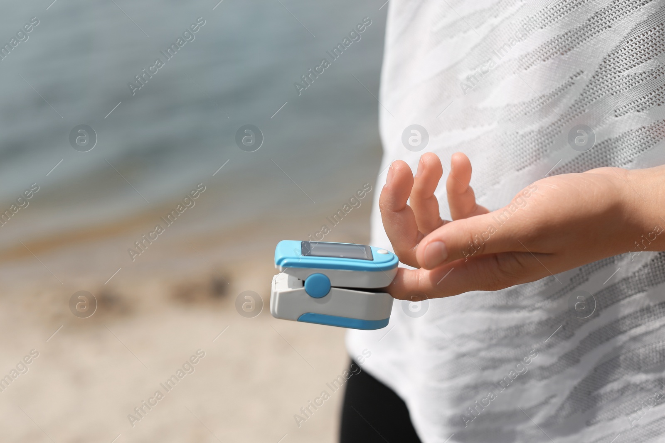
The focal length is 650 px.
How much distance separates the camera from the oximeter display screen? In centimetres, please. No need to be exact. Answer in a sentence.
The oximeter display screen sits 31 centimetres from the camera.
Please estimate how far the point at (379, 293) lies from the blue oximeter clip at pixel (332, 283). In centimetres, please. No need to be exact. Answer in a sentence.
The actual distance between the point at (379, 293) and the blue oximeter clip at pixel (332, 283) is close to 2 centimetres.
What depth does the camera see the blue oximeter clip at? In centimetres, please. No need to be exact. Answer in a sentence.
The distance between the lens and the blue oximeter clip is 30 centimetres.
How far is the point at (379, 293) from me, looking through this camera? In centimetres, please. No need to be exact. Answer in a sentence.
The camera is separated from the point at (379, 293) by 30 centimetres.
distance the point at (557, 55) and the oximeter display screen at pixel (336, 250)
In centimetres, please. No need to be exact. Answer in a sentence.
The direct distance between the point at (557, 55) and the oximeter display screen at pixel (336, 250) works out to 13 centimetres.
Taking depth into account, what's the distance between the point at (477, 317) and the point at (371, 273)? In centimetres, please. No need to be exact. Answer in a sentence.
distance from the point at (477, 317) to the point at (371, 273) is roughly 7 centimetres
